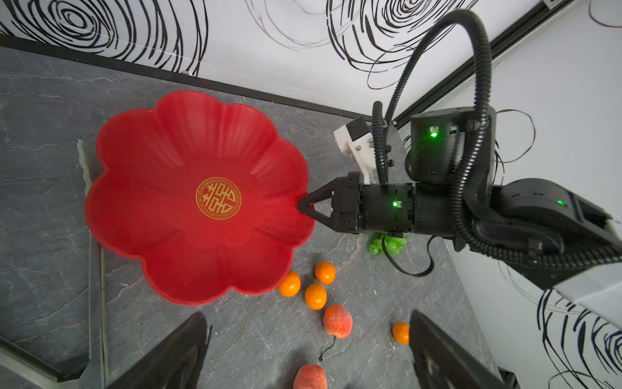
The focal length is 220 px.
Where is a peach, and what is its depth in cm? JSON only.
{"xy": [312, 376], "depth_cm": 26.2}
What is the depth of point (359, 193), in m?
0.25
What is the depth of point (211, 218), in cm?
29.1
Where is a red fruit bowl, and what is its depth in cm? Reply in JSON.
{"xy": [199, 188], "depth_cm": 29.6}
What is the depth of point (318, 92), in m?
0.52
